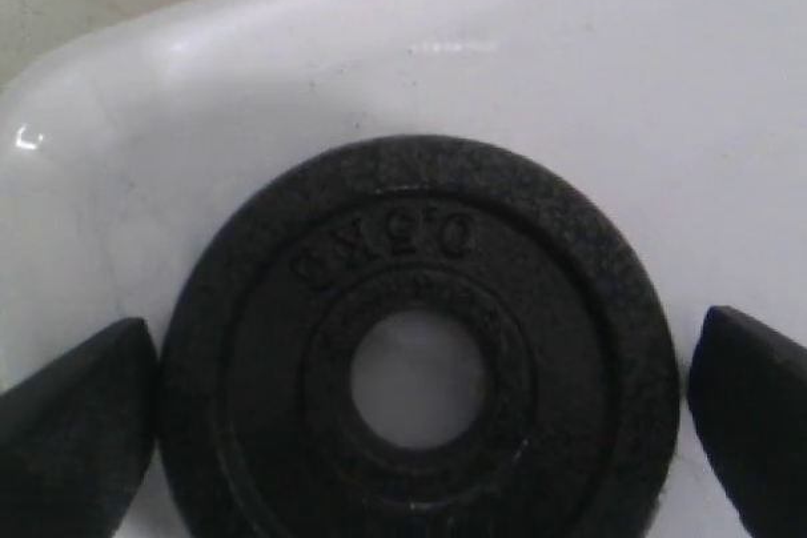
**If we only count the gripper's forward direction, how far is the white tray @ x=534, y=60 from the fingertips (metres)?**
0.030 m

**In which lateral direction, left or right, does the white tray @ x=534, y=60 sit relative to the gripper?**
right

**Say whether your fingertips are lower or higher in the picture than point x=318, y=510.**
higher

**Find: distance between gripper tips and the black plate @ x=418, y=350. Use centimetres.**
0.5 cm

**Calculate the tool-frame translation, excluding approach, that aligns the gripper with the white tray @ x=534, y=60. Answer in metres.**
right by 0.021 m, then up by 0.052 m

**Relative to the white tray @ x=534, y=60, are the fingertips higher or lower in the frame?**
lower

